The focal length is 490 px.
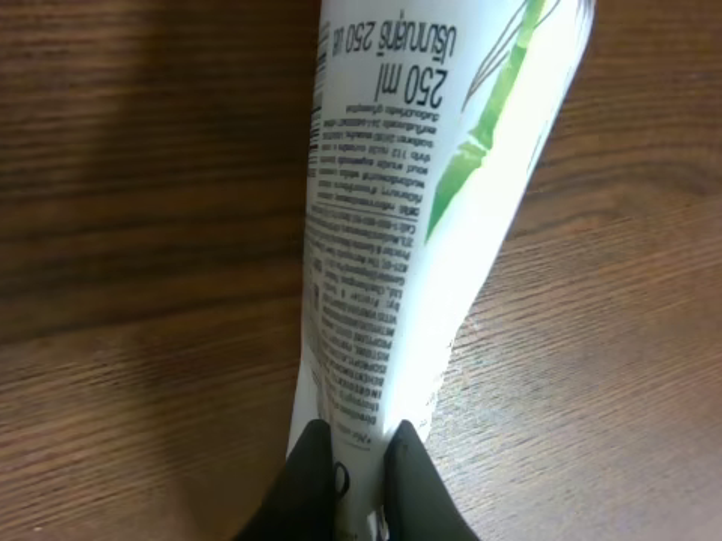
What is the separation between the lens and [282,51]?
0.10 metres

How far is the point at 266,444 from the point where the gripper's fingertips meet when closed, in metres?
0.04

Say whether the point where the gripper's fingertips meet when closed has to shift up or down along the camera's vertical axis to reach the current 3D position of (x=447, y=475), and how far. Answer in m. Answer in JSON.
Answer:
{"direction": "down", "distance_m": 0.031}

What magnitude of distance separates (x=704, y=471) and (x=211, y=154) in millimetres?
250

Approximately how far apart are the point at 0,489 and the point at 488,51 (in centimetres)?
13.1

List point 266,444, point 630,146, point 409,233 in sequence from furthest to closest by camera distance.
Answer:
1. point 630,146
2. point 266,444
3. point 409,233

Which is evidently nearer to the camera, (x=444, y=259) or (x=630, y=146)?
(x=444, y=259)

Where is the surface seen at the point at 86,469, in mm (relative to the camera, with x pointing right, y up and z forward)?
(-63, -45, 110)

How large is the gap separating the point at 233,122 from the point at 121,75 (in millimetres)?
23

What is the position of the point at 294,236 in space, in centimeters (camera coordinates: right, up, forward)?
(-1.6, 0.8, 11.5)

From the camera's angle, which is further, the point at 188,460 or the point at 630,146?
the point at 630,146

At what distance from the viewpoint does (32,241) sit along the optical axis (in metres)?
0.09

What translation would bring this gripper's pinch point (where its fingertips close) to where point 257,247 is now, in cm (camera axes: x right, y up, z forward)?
(-2.2, 4.0, 1.7)

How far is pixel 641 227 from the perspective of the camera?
162mm

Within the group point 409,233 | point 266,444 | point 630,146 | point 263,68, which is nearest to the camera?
point 409,233

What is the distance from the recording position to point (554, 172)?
141 mm

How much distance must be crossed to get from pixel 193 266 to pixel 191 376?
0.088 feet

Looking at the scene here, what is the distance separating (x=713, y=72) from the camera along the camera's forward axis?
0.16 metres

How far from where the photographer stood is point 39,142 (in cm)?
9.0

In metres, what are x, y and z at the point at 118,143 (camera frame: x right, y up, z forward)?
(-0.048, 0.025, 0.095)

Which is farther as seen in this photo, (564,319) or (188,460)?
(564,319)

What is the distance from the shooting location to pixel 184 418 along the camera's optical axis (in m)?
0.12

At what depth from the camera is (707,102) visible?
159mm

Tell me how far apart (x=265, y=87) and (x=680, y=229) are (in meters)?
0.15

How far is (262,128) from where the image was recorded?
106 millimetres

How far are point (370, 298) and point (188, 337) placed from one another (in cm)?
5.1

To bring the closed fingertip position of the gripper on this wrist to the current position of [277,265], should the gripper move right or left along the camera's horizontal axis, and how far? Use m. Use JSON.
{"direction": "left", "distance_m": 0.018}
